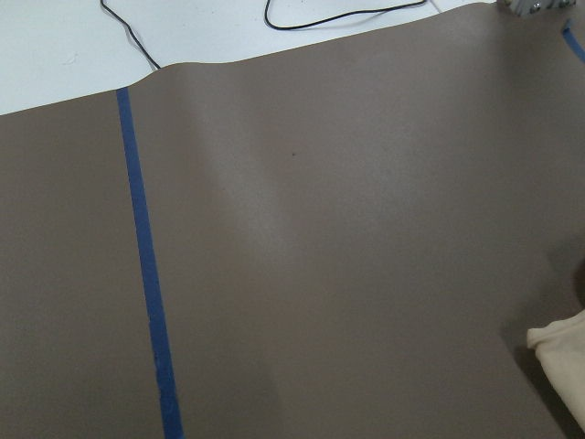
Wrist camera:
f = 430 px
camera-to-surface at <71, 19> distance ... 58.6 centimetres.
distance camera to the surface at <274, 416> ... 23.6 centimetres.
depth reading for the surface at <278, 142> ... 33.4 centimetres.
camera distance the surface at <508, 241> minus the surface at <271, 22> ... -29.3 centimetres.
